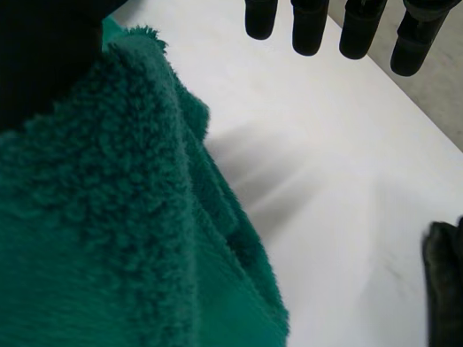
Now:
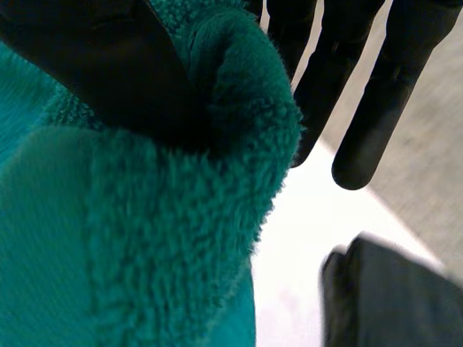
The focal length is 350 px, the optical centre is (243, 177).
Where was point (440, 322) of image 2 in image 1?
out of view
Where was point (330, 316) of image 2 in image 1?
[435, 288]
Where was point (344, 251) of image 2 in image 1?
[453, 225]
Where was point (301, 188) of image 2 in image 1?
[397, 156]
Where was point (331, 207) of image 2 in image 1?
[427, 176]
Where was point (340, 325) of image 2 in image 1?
[447, 298]
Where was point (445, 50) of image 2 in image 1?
out of view
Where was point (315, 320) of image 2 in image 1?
[420, 291]
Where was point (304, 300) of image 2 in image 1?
[409, 272]
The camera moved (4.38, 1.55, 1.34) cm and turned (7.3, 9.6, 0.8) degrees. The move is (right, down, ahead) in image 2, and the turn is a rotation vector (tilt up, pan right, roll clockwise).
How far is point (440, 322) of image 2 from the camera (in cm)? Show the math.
Match in image 1: out of view, so can't triangulate
Depth by eye ≈ 26.6 cm
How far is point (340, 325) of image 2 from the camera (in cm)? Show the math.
Match in image 1: (447, 298)
Lens distortion: small
With the camera's turn undone = (447, 298) rotated by (-7.3, -9.6, -0.8) degrees = (385, 336)
Shift in x = 385 − 340 = 45 px
Pixels from centre = 385 − 243 = 142 px
Depth = (focal length × move right − pixels from centre × move ahead) ÷ shift = (350 × 4.38 − 142 × 1.34) ÷ 45 = (1533 − 190.28) ÷ 45 = 1342.72 ÷ 45 = 29.8 cm
